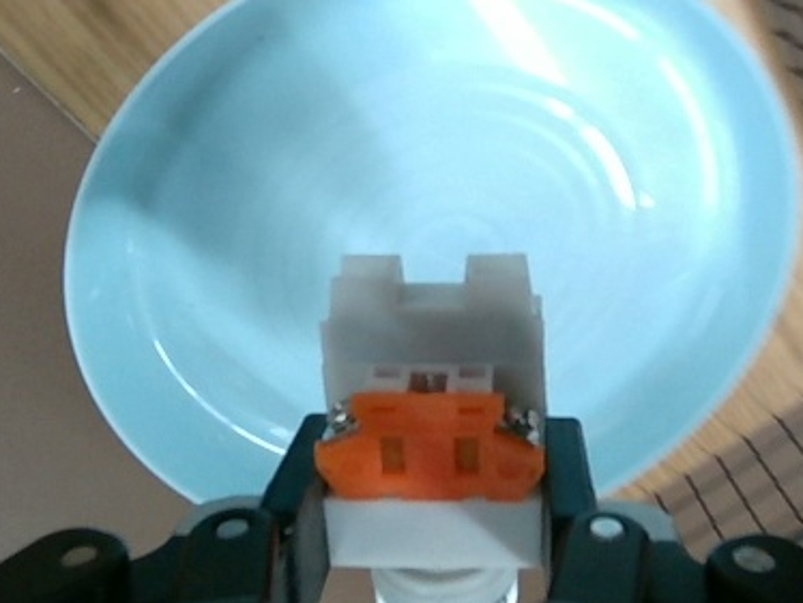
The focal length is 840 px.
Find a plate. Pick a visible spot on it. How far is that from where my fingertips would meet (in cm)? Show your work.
Where the fingertips would meet: at (439, 493), depth ≈ 16.4 cm
Plate: at (426, 95), depth ≈ 20.0 cm
Forward = object depth - fingertip depth = 20.0 - 16.4 = 3.6 cm
Right of the fingertips ≈ -0.5 cm
Down from the fingertips ≈ -8.2 cm
Distance = sqrt(forward^2 + right^2 + down^2) = sqrt(3.6^2 + (-0.5)^2 + (-8.2)^2) = 9.0 cm
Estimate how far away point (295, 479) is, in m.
0.134
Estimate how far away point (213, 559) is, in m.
0.110
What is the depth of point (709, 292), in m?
0.237
